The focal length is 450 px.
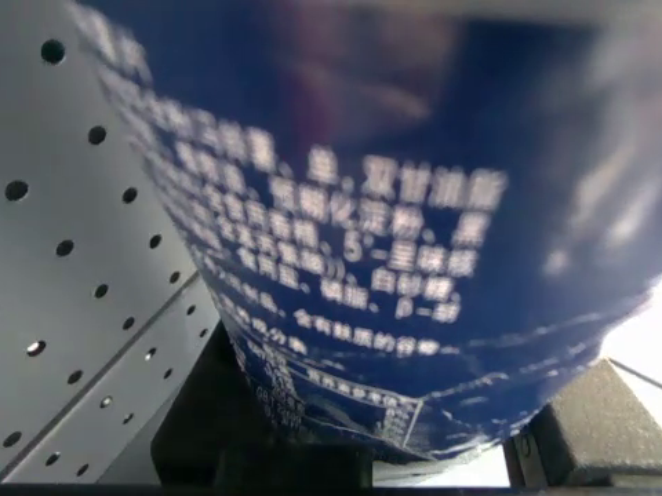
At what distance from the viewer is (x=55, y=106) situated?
11.8 centimetres

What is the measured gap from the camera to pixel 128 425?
0.203 metres

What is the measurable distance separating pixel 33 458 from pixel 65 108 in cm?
12.3

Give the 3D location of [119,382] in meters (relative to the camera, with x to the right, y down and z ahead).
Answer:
(-0.085, 0.054, 0.185)

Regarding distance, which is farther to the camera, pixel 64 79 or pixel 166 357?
pixel 166 357

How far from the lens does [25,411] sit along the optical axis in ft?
0.495

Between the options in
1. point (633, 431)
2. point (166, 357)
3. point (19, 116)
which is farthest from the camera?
point (166, 357)

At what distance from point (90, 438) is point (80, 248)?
89 mm

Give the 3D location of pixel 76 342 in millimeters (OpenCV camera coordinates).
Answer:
(-86, 32, 157)

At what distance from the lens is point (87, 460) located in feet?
0.621

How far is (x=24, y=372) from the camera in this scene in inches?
5.65

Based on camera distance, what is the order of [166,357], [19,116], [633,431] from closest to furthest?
[633,431] < [19,116] < [166,357]

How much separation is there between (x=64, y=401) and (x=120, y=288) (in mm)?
44

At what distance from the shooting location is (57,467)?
6.92 inches

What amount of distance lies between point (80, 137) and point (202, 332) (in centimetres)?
12.1

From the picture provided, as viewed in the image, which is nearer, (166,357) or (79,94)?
(79,94)

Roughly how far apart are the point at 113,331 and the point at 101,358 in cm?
1.2

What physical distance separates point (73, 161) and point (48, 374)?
0.073 metres

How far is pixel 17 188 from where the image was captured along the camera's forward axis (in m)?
0.118

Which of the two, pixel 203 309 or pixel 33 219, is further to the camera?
pixel 203 309

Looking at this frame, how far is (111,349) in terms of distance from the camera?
173 millimetres

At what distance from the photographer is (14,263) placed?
126mm

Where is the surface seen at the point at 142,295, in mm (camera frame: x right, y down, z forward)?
(-72, 18, 177)
